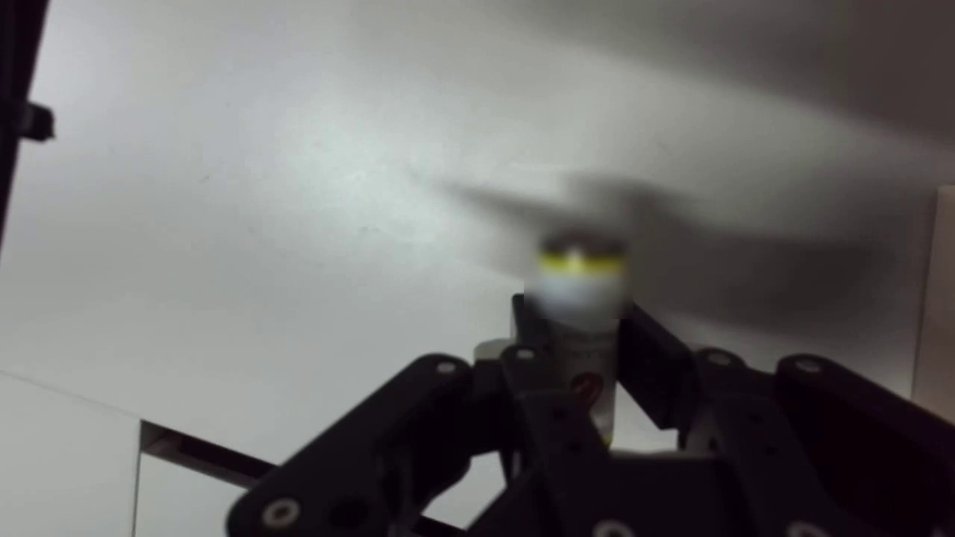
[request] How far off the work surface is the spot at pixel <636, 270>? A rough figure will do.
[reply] Its height is 0.00 m.
